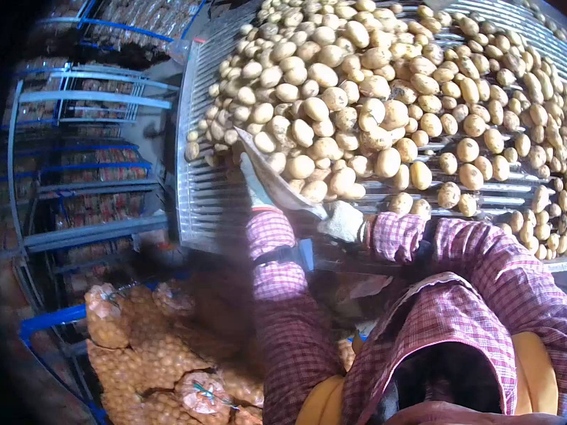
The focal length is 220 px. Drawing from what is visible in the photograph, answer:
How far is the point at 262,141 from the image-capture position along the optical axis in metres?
0.499

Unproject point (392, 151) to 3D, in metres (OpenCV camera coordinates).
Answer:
(0.225, -0.128, 0.399)

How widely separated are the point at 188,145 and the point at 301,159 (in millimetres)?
564

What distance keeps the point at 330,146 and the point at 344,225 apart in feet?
0.557

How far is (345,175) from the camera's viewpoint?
1.455ft

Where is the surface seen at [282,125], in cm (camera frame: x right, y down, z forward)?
(-0.6, -19.1, 45.2)

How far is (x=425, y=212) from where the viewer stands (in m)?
0.390

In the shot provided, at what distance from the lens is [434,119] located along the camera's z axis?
0.360 meters

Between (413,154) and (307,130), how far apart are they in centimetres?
23.7

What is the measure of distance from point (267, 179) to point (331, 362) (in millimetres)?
348

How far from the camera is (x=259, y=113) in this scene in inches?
19.32

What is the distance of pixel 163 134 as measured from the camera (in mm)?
2494

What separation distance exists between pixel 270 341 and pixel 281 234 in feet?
0.675

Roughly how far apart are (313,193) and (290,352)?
12.53 inches

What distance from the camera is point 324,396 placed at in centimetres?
17.8

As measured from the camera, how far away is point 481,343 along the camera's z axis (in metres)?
0.090

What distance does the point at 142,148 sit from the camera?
2.619m

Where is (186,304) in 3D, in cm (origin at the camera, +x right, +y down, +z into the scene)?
(-54.1, 49.7, 102.9)
